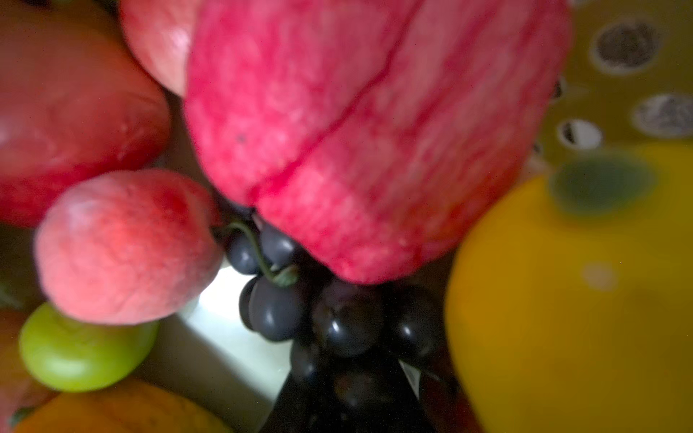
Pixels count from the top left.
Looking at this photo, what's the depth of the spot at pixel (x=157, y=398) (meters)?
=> It's about 0.087 meters away.
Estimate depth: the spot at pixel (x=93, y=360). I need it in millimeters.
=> Looks like 72 millimeters.
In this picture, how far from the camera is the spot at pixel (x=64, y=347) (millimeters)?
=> I'd say 69 millimeters.
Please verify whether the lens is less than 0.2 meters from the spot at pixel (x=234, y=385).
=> Yes.
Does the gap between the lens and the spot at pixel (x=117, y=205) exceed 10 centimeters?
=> No.
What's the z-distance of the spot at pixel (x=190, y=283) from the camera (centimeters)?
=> 6.4 centimeters or so.
